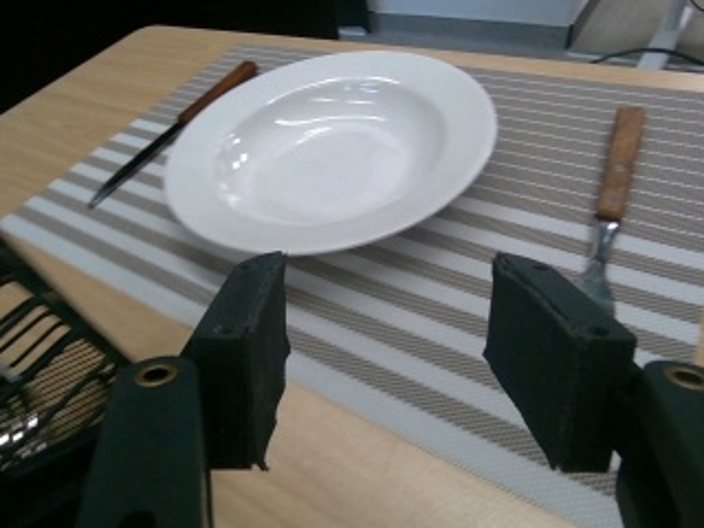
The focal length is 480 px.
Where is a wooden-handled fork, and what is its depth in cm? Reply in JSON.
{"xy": [612, 174], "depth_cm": 27.0}
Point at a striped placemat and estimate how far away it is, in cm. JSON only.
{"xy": [542, 174], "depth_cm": 29.6}
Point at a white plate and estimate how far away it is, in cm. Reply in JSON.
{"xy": [333, 150], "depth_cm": 34.0}
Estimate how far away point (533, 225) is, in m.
0.269
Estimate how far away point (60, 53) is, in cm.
122.8
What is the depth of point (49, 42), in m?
1.201
